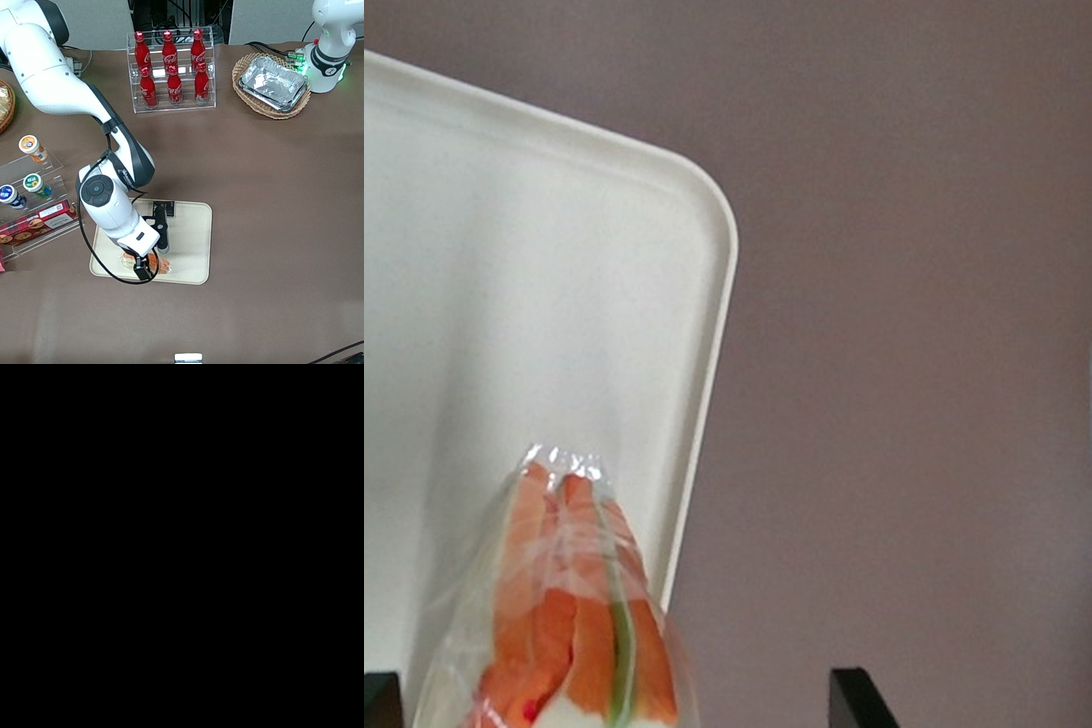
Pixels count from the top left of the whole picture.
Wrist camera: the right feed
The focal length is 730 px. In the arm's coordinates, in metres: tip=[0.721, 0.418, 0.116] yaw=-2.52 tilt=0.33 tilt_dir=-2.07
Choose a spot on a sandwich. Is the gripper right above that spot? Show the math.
Sandwich: at (566, 681)
Where the gripper would land: (601, 647)
Gap right in the picture ≈ -0.009 m
Gap up in the picture ≈ -0.006 m
Picture right, in the arm's axes = (cos(yaw), sin(yaw)) = (cos(-2.52), sin(-2.52)) = (-0.813, -0.582)
Picture up, in the arm's axes = (-sin(yaw), cos(yaw)) = (0.582, -0.813)
Move = gap right · picture right + gap up · picture up = -0.009 · (-0.813, -0.582) + (-0.006) · (0.582, -0.813) = (0.004, 0.010) m
Goal = tip + move = (0.721, 0.418) + (0.004, 0.010) = (0.725, 0.428) m
Length of the move = √(0.004² + 0.010²) = 0.011 m
Lined up (within 0.02 m)? 0.011 < 0.02, so yes
